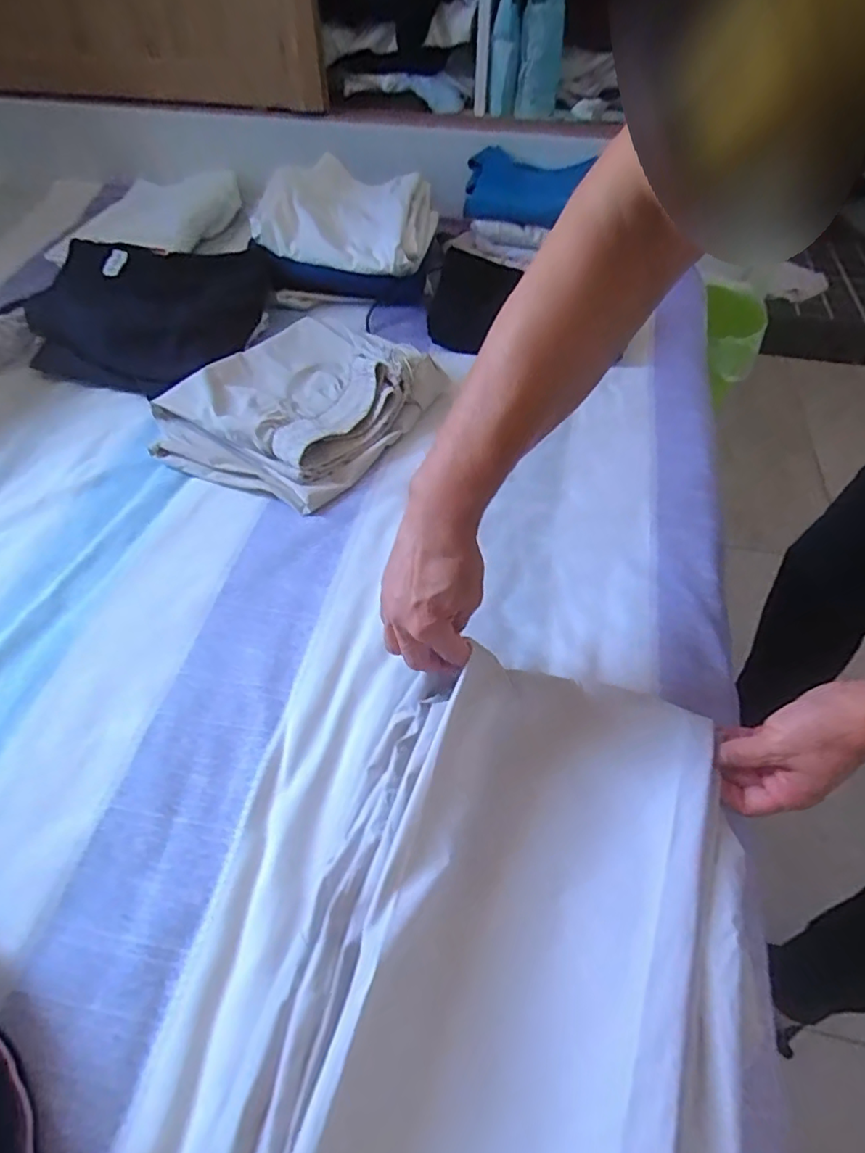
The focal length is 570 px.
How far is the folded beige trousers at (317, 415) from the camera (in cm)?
68.5
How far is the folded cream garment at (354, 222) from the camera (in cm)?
85.0
